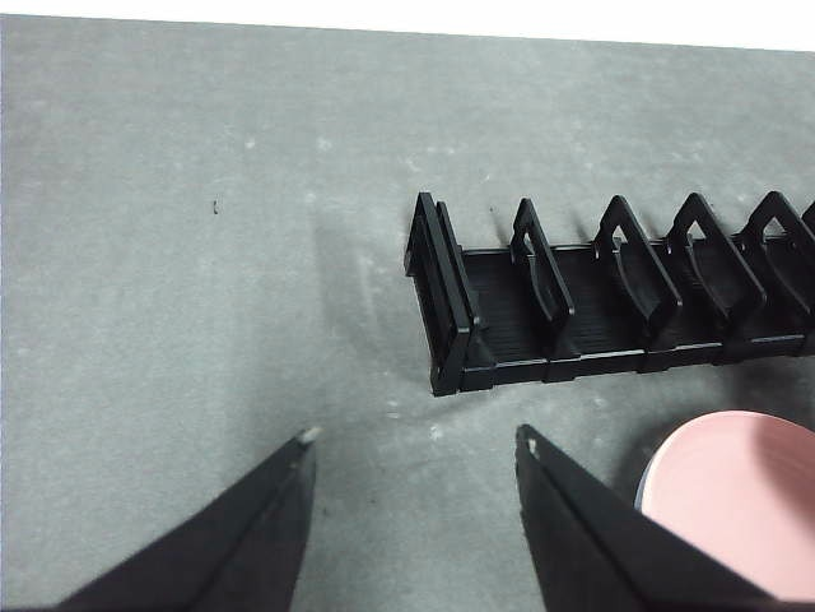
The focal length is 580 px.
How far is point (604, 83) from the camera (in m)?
0.680
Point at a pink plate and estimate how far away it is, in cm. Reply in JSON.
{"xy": [729, 483], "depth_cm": 38.8}
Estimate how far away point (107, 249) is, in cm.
43.3
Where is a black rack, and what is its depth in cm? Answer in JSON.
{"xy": [620, 302], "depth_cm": 46.2}
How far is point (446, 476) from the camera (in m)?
0.366
